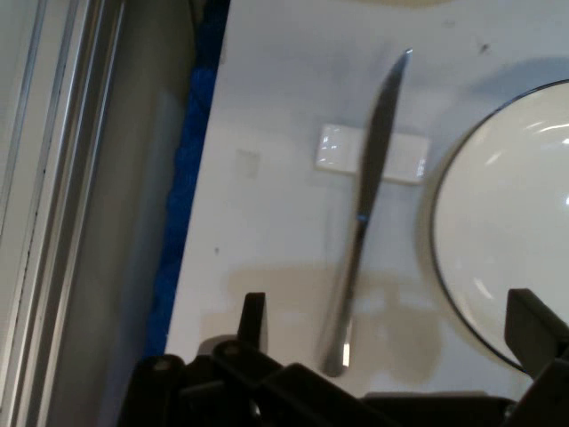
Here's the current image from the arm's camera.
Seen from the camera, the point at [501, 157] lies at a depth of 34.5 centimetres.
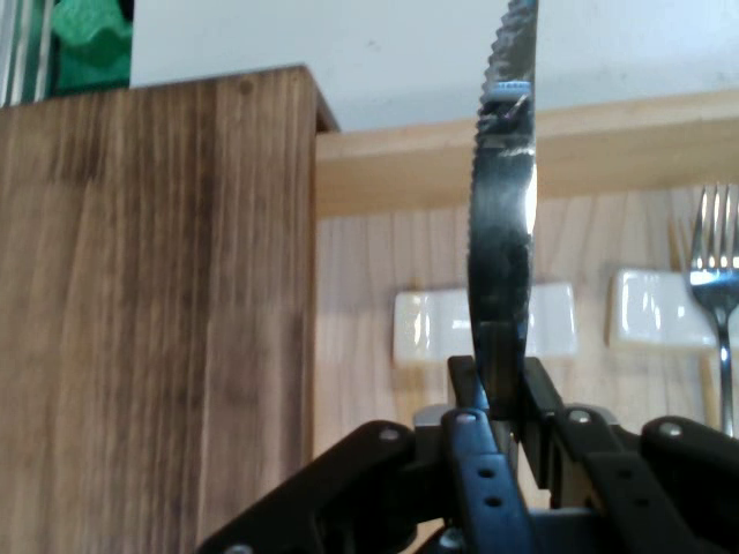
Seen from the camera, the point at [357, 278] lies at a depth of 44.3 centimetres.
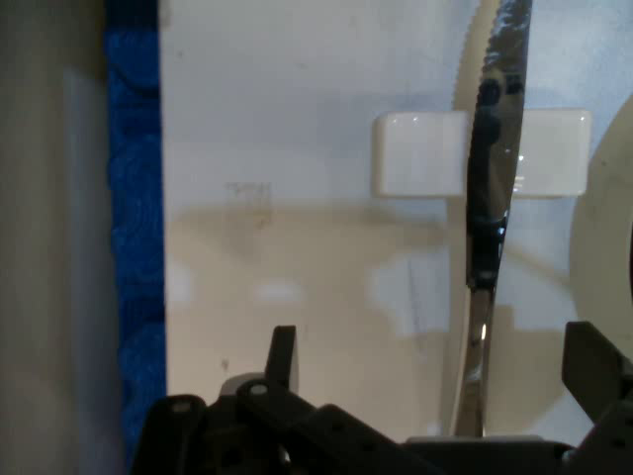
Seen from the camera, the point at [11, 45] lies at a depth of 50.5 centimetres.
